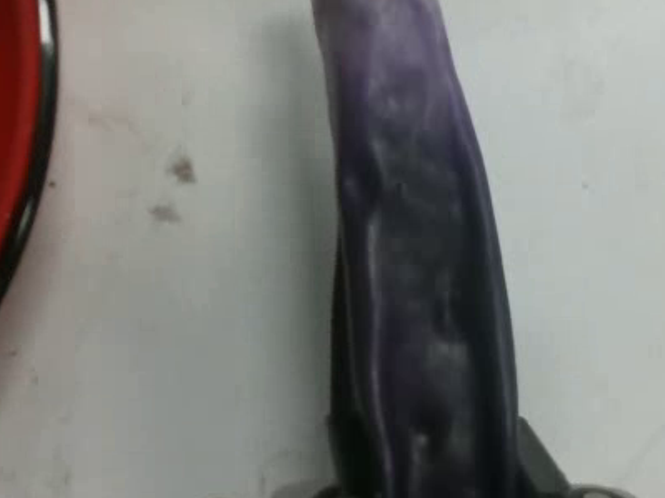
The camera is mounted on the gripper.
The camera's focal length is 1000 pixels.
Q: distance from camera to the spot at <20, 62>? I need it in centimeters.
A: Roughly 21.8cm
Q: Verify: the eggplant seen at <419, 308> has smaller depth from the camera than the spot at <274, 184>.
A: Yep
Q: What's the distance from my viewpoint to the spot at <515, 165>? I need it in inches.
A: Roughly 9.7in
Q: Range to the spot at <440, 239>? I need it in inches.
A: Roughly 6.7in
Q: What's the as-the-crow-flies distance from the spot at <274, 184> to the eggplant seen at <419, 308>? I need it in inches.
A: Roughly 3.5in
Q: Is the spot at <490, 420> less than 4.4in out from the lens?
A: Nope
